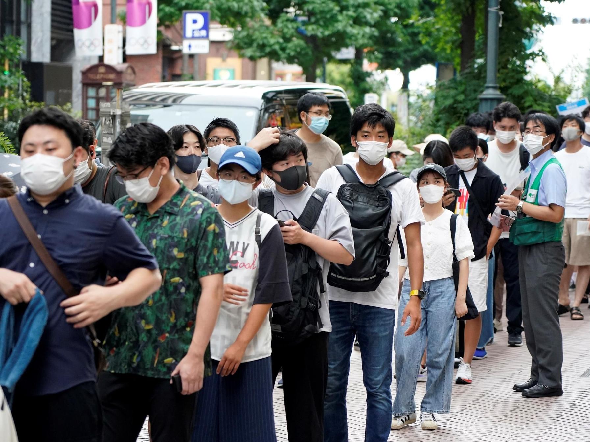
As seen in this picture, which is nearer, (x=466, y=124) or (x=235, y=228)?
(x=235, y=228)

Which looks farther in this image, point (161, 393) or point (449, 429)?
point (449, 429)

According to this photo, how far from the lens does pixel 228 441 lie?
4263 millimetres

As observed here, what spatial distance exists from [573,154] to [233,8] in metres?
19.3

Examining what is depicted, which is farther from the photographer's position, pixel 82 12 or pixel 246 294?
pixel 82 12

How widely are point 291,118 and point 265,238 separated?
24.2 ft

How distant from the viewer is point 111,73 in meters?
23.5

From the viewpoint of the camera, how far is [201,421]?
4.26 metres

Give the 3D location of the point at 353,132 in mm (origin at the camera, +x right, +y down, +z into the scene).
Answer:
(341, -514, 5468)

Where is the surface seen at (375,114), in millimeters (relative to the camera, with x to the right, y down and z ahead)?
(463, -609, 5379)

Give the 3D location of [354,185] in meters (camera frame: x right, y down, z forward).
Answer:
(0.33, -0.20, 5.22)

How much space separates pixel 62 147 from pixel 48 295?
510mm

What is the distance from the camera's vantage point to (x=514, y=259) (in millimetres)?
9465

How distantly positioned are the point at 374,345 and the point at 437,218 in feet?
6.49

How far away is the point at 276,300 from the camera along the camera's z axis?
4203 millimetres

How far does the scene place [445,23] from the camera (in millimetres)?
20451

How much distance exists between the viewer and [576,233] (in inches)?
422

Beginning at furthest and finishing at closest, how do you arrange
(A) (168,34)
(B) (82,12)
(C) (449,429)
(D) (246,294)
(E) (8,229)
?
(A) (168,34)
(B) (82,12)
(C) (449,429)
(D) (246,294)
(E) (8,229)

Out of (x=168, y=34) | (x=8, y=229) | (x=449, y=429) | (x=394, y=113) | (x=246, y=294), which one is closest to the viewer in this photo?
(x=8, y=229)

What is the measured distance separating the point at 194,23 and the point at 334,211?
23312 millimetres

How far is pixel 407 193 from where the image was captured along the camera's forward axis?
5.26 metres

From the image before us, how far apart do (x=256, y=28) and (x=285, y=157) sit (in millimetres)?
25895

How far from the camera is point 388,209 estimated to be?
5.13 meters
